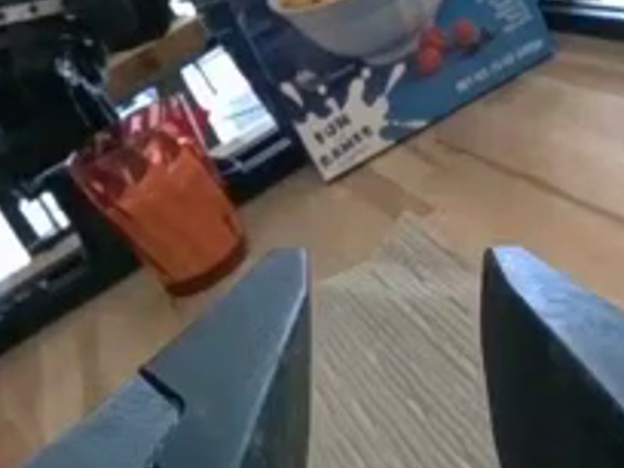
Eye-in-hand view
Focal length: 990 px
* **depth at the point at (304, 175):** 82 cm
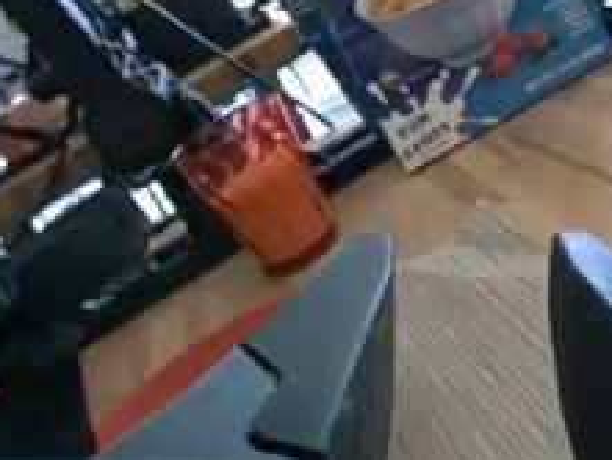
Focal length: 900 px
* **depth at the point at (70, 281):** 40 cm
